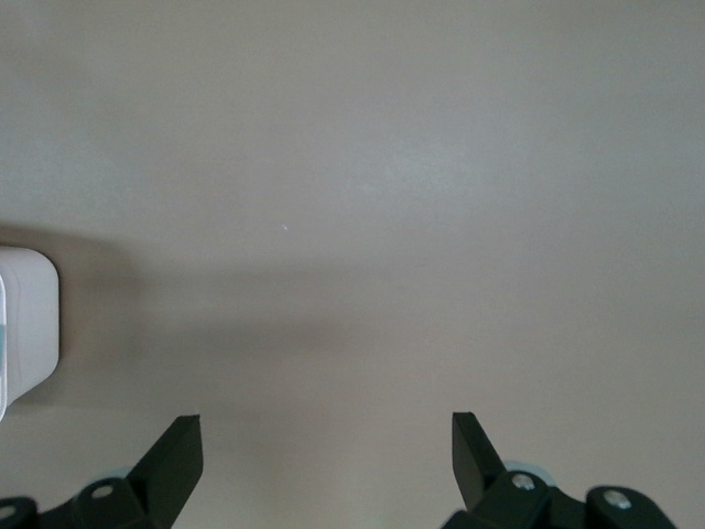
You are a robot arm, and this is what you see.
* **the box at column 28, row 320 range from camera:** 52.4 centimetres
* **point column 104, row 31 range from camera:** 56.6 centimetres
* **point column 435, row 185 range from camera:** 59.2 centimetres
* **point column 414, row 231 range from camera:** 59.9 centimetres
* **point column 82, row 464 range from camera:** 64.2 centimetres
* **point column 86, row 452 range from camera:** 64.0 centimetres
